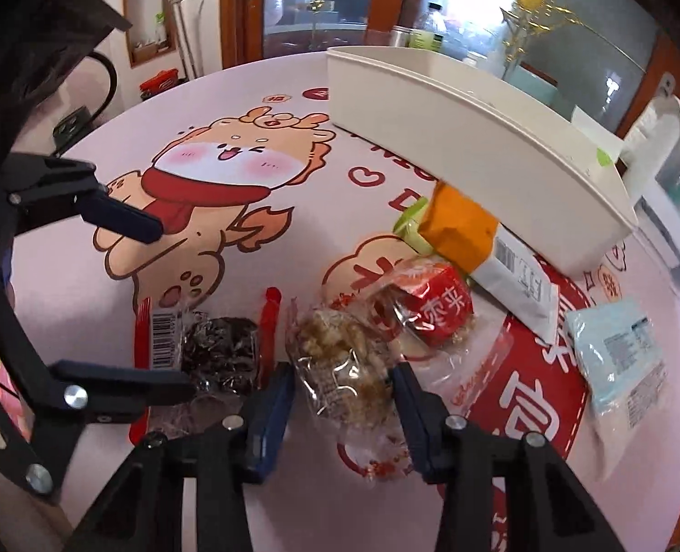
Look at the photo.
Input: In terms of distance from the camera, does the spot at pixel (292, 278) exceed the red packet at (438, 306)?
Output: yes
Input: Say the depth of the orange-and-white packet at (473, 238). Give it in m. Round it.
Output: 0.14 meters
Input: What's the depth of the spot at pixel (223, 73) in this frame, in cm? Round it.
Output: 42 centimeters
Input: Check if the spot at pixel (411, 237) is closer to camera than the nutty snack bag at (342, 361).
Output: no
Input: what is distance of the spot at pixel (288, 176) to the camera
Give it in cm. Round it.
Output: 21 centimeters
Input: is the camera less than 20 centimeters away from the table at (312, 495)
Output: yes
